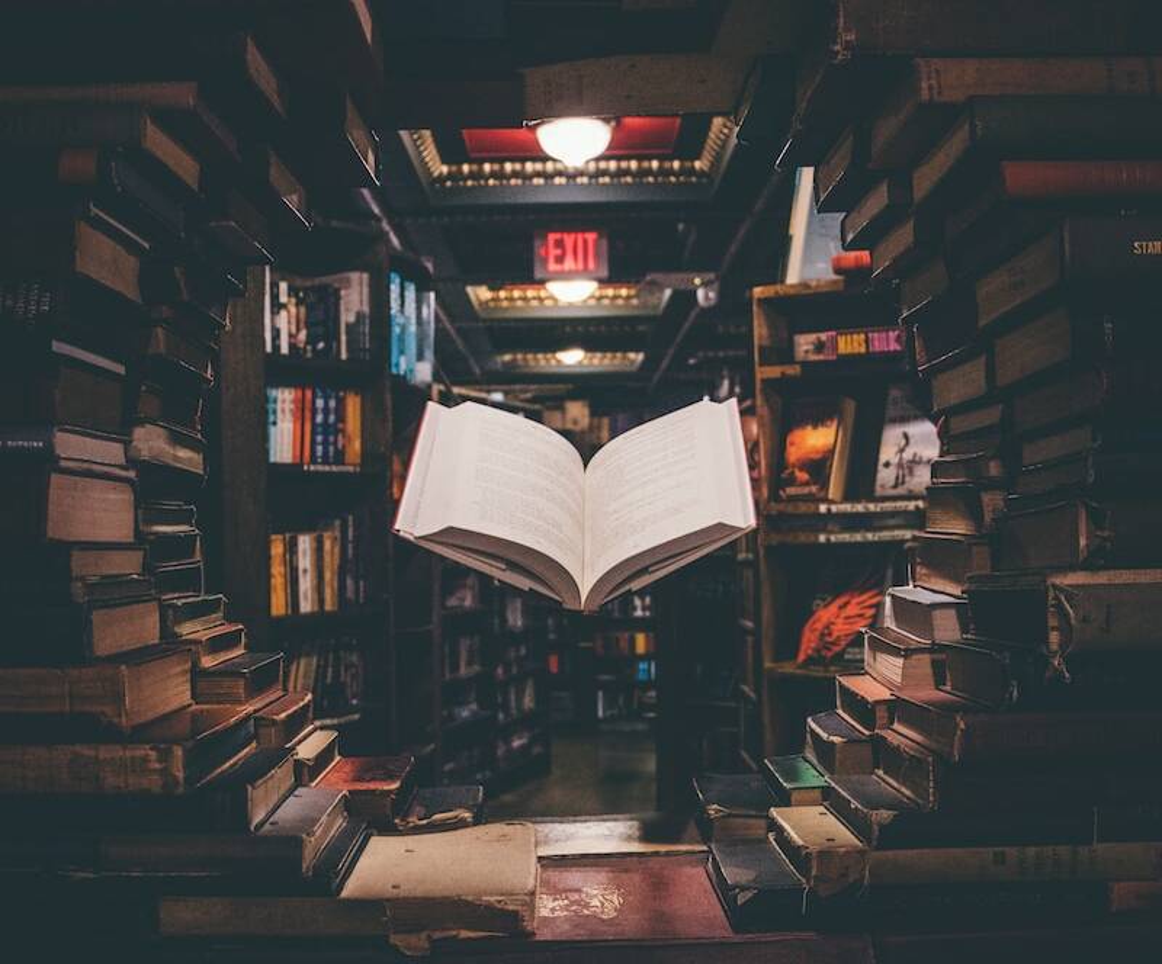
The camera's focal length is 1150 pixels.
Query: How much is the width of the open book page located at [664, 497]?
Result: about 12.5 cm
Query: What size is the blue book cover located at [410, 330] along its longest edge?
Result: about 20.8 cm
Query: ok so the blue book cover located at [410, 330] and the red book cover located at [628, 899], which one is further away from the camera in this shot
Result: the blue book cover
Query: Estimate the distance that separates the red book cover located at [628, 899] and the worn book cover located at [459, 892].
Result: about 15.6 cm
